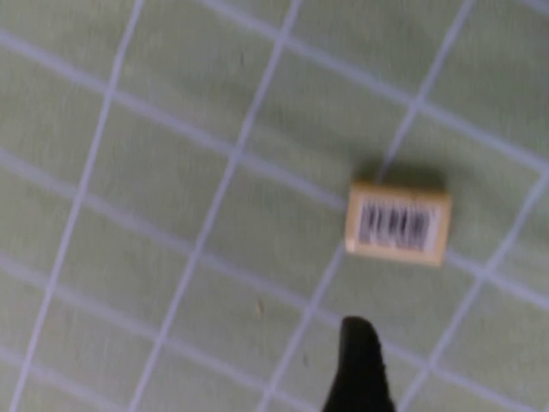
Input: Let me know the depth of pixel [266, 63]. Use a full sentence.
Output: Pixel [266, 63] has a depth from the camera of 0.186 m.
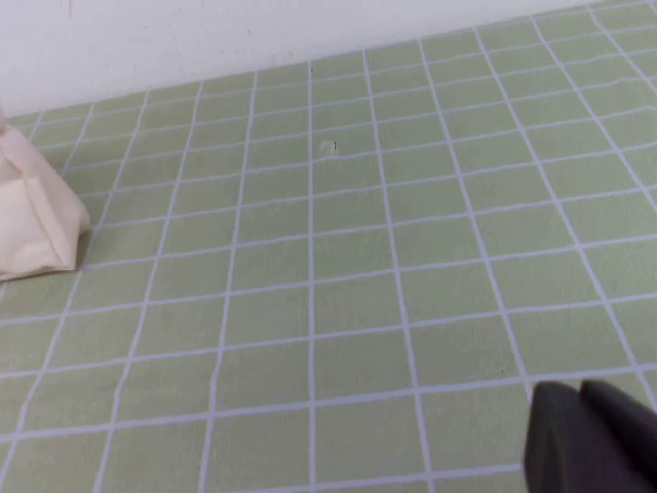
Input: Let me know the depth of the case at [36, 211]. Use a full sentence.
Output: The case at [36, 211] has a depth from the camera of 0.359 m.
